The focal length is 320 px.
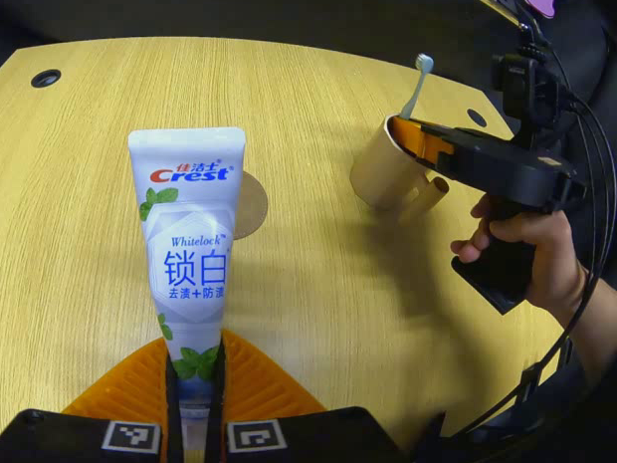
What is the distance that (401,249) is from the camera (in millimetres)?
378

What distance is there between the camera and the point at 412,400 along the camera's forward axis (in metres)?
0.30

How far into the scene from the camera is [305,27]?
49.2cm

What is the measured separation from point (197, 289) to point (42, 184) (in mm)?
318

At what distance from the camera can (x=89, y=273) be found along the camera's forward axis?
246mm

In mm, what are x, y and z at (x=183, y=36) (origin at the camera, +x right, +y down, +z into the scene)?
(-202, -418, 460)

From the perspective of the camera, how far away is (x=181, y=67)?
0.42 m

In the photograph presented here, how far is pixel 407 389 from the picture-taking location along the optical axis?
305 millimetres

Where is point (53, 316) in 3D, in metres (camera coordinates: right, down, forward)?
(-0.226, 0.097, 0.215)

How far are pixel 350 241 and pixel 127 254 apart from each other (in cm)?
23.8

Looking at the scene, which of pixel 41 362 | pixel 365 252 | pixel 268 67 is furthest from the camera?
pixel 268 67

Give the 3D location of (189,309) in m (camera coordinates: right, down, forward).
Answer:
(-0.038, 0.030, 0.098)

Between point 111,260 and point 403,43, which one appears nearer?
point 111,260

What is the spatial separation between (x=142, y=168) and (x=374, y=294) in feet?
0.99

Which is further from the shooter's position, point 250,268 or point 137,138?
point 250,268

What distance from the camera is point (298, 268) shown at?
324 millimetres

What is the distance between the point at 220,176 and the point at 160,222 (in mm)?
24

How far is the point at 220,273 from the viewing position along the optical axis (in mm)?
98

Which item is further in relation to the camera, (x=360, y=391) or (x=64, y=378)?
(x=360, y=391)

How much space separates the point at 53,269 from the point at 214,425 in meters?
0.27

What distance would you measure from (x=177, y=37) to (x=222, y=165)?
22.65 inches

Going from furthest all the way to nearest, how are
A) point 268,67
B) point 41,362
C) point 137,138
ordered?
point 268,67
point 41,362
point 137,138

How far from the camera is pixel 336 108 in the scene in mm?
469
